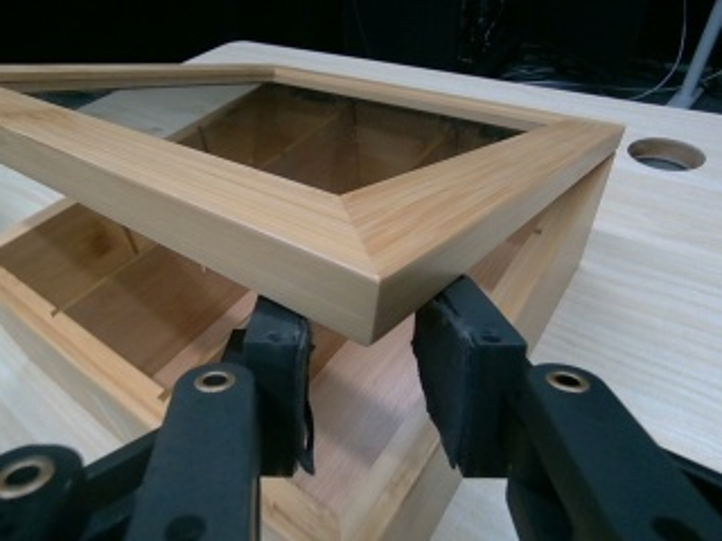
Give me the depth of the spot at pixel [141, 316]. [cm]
Its depth is about 22.8 centimeters.
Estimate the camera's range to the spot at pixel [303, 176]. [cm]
The depth is 28.3 centimeters.
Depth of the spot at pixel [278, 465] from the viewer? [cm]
Looks like 7.8 centimeters.
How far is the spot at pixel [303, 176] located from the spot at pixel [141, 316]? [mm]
Straight line: 119 millimeters.
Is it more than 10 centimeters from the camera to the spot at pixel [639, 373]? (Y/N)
Y
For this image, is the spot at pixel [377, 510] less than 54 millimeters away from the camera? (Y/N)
N
